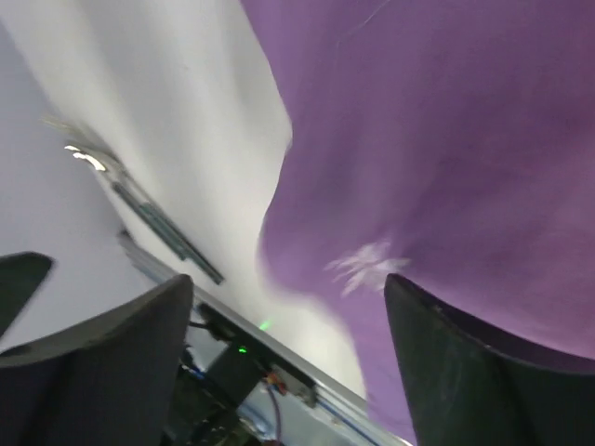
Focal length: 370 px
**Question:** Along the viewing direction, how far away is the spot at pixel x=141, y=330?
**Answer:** 9.1 centimeters

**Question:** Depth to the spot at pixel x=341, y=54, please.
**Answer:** 13.0 centimeters

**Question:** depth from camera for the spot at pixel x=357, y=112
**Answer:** 14.1 centimeters

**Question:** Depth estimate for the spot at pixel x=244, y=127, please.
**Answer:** 19.4 centimeters

